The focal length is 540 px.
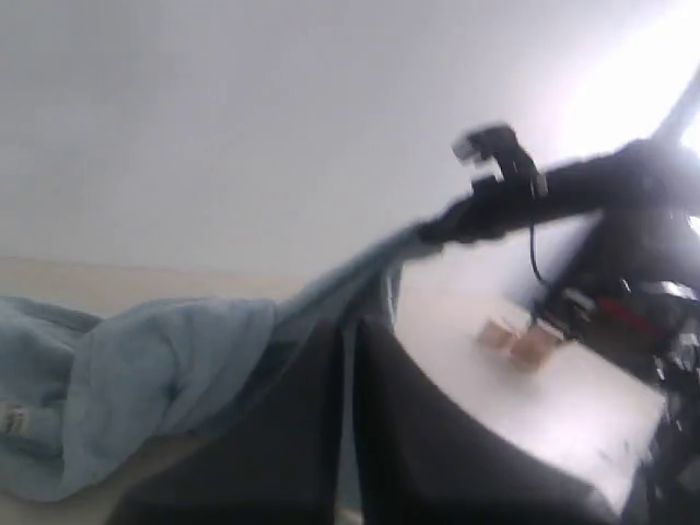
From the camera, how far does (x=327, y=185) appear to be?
35.60 inches

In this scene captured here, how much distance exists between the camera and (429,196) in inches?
42.13

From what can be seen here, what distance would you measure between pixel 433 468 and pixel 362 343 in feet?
0.14

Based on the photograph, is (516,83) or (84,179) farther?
(516,83)

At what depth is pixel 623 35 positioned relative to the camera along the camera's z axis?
1.11m

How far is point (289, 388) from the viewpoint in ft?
0.28

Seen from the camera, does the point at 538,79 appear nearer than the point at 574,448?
No

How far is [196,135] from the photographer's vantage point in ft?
2.38

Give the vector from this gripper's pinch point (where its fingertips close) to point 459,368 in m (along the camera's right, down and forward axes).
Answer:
(0.172, 0.169, 0.717)

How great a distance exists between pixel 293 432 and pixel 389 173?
0.91 m

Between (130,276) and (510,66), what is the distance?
2.386 ft

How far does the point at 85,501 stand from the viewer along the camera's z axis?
36.3cm

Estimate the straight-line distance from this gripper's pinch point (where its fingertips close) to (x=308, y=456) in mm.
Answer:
57

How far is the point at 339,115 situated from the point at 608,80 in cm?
68.0

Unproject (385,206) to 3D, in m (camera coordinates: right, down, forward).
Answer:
(0.071, -0.060, 1.016)

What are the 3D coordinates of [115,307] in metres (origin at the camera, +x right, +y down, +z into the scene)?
(-0.286, 0.086, 0.666)

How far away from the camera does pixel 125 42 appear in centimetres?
60.5

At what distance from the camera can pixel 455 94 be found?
0.94 meters

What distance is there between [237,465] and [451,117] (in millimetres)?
961

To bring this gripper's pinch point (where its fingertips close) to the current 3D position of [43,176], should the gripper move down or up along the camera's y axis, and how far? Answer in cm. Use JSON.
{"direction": "up", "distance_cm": 10.4}

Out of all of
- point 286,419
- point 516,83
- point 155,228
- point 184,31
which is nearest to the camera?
point 286,419

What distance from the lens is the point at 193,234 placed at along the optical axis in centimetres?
81.7

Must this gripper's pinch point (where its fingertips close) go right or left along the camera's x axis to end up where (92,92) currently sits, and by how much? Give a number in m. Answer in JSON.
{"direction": "left", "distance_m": 0.291}

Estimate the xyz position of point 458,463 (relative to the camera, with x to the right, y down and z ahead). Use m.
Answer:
(0.013, 0.026, 0.062)

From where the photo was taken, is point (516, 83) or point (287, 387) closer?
point (287, 387)

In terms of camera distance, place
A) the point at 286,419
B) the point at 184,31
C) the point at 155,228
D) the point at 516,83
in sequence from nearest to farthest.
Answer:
the point at 286,419
the point at 184,31
the point at 155,228
the point at 516,83

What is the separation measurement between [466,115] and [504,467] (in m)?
0.98
